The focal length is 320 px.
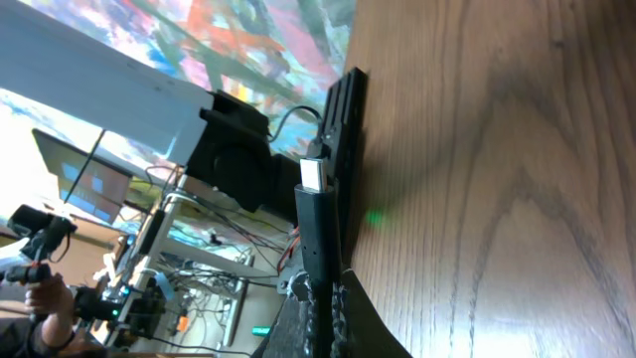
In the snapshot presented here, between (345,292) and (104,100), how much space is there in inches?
9.33

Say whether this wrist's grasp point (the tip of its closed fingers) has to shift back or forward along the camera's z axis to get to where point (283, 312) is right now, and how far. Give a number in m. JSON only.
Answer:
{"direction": "back", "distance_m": 0.024}

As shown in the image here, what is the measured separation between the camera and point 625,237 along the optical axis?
0.15 metres

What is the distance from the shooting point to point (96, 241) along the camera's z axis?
11.275 feet

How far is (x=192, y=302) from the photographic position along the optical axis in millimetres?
2999

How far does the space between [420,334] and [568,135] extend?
0.16m

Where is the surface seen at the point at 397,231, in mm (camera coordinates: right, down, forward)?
(72, 47, 281)

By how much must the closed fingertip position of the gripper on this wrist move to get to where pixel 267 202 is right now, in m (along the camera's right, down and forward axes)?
(-0.044, -0.011, 0.207)

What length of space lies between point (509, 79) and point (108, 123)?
0.30m

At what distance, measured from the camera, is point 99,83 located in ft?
0.76

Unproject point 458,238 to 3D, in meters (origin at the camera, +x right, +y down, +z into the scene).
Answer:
(0.102, 0.043, 0.228)

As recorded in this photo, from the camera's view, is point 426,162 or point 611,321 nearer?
point 611,321

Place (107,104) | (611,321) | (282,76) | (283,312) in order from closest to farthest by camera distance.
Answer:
(283,312) → (611,321) → (107,104) → (282,76)

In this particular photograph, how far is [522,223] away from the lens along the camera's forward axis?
195 mm

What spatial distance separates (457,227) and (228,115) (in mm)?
209

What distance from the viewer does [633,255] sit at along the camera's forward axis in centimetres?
14.9

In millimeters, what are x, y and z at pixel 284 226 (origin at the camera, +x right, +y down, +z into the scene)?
(-30, 49, 325)

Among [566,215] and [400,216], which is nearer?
[566,215]

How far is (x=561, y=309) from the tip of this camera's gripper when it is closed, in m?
0.15

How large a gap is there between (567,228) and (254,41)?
89.2cm

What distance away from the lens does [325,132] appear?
0.41 meters

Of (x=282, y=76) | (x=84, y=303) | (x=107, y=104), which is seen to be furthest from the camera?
(x=84, y=303)

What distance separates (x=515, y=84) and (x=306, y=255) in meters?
0.24

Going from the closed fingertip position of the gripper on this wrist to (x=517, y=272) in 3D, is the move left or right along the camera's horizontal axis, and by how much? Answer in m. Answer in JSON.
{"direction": "right", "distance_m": 0.118}

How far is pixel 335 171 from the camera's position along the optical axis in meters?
0.35

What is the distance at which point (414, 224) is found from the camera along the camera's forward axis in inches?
10.55
